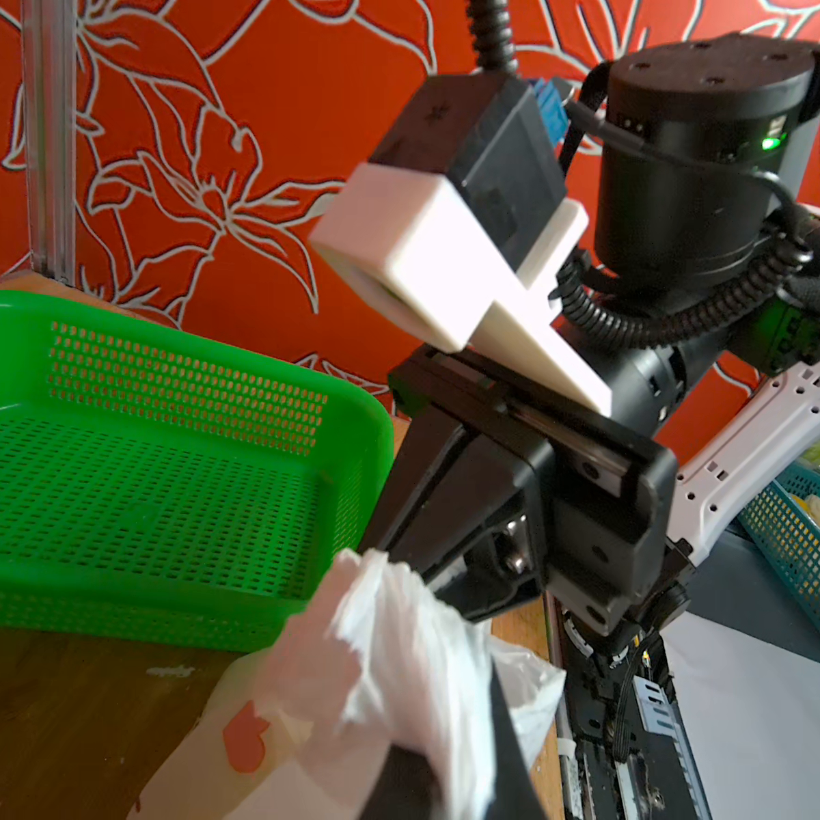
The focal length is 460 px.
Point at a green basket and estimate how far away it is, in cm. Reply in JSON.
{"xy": [59, 465], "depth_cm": 38.8}
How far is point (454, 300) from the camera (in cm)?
10.1
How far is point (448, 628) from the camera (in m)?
0.087
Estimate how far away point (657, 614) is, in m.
0.379
